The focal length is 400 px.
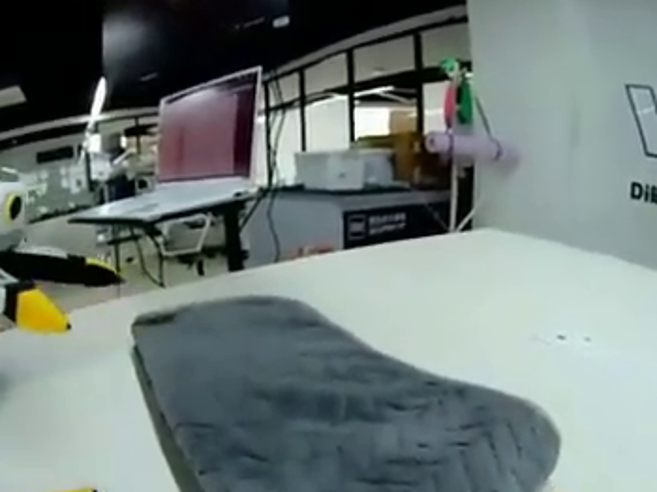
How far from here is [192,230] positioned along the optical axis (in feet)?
10.660

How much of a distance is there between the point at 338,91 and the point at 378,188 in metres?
2.840

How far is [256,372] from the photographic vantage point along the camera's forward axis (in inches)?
10.36

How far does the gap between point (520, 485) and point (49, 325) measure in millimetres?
301

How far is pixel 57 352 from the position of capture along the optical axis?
365mm

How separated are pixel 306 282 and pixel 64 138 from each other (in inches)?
246.53

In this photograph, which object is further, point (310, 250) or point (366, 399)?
point (310, 250)

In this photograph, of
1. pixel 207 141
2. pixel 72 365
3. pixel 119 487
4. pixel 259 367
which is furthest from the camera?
pixel 207 141

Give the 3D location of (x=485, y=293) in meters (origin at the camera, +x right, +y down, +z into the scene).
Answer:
(0.220, 0.061, 0.524)

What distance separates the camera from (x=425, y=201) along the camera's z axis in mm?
2594

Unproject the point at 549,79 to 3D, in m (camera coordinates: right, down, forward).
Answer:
(1.444, -1.177, 2.198)

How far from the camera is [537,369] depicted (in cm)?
31.7

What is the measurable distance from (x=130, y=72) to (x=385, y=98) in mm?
3741

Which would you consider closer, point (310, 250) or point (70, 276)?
point (70, 276)

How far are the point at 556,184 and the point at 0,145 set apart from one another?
686.5 cm

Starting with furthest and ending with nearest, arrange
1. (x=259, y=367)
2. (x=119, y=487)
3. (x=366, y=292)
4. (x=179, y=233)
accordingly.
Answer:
1. (x=179, y=233)
2. (x=366, y=292)
3. (x=259, y=367)
4. (x=119, y=487)

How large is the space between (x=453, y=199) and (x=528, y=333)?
219.5 centimetres

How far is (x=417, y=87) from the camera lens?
379.0 centimetres

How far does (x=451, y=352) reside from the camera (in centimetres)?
35.8

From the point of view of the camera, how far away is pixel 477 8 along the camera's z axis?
2381 millimetres

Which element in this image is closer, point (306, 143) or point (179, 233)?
point (179, 233)

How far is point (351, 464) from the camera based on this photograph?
159 millimetres

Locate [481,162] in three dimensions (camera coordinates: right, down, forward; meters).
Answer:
(1.066, -0.620, 2.622)
